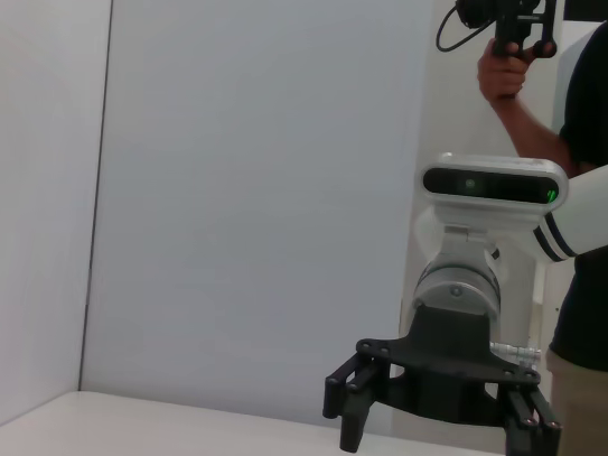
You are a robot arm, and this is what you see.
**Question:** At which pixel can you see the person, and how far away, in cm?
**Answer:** (607, 303), 97 centimeters

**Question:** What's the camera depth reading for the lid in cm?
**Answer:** No lid in view, so I can't say.

